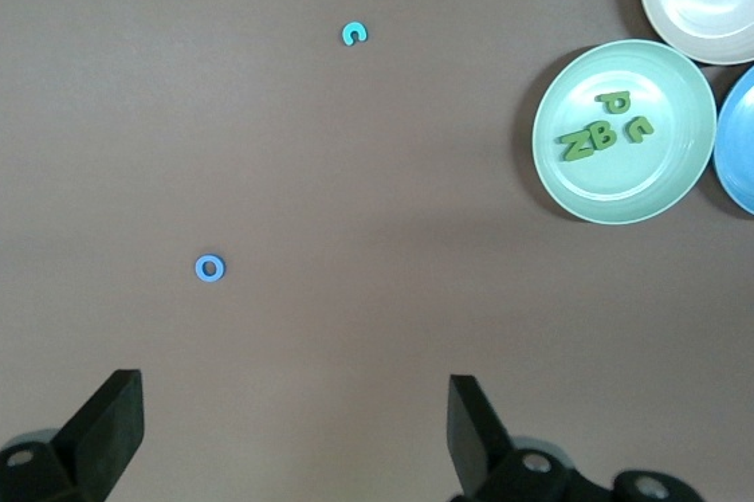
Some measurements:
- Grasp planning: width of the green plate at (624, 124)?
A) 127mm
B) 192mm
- B
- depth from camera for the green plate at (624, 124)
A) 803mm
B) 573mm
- B
